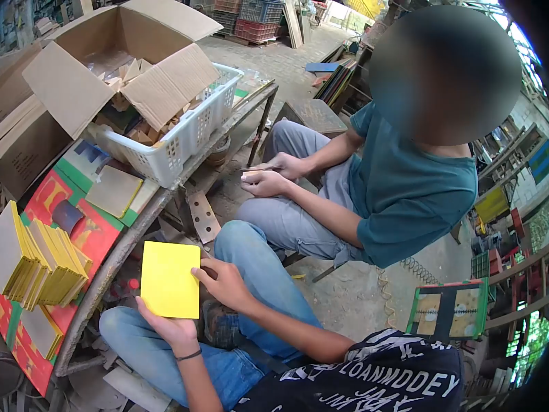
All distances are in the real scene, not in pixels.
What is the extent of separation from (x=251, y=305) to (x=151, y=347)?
22.7cm

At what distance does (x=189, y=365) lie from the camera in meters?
0.270

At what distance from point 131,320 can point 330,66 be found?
3.161 m

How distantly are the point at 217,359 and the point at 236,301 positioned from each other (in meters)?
0.168

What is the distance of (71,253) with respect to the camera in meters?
0.277

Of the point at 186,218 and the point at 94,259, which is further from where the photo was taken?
the point at 186,218

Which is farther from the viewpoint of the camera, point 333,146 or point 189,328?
point 333,146

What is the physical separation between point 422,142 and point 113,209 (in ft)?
2.317

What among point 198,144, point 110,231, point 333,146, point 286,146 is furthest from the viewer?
point 286,146

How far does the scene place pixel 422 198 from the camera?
1.144ft

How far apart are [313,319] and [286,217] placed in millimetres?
255

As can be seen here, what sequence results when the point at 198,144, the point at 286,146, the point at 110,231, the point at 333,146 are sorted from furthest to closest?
the point at 286,146 → the point at 333,146 → the point at 198,144 → the point at 110,231

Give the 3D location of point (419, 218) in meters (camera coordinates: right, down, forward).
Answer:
(0.290, 0.022, 0.348)

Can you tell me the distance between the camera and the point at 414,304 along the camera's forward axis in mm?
1211

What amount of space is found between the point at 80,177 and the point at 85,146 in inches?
4.83

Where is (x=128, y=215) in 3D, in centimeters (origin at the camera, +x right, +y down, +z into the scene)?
(-32.9, 2.0, 39.8)

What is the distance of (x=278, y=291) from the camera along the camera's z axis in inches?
15.87

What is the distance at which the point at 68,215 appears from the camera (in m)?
0.340

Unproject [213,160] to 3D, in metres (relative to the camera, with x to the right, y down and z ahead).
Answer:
(-0.252, -0.192, 0.839)

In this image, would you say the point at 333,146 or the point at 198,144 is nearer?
the point at 198,144

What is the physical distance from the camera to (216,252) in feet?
1.464

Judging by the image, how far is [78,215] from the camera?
351mm

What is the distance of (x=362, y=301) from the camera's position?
1.164 metres
